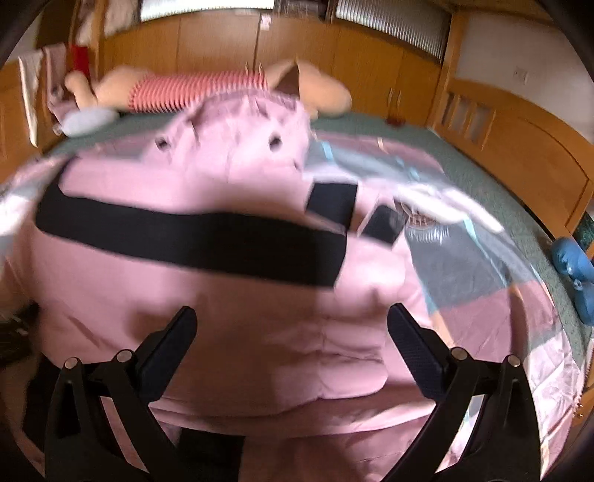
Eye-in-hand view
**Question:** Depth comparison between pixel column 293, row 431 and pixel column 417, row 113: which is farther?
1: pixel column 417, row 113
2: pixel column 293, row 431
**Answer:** 1

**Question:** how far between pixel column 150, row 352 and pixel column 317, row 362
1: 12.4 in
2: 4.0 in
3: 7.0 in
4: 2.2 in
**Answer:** 2

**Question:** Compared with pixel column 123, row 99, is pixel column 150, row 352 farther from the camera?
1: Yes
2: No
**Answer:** 2

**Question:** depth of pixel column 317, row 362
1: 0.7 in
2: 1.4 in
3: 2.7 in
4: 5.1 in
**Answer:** 4

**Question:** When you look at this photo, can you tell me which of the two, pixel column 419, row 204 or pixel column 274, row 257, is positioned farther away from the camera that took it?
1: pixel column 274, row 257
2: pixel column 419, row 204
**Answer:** 2

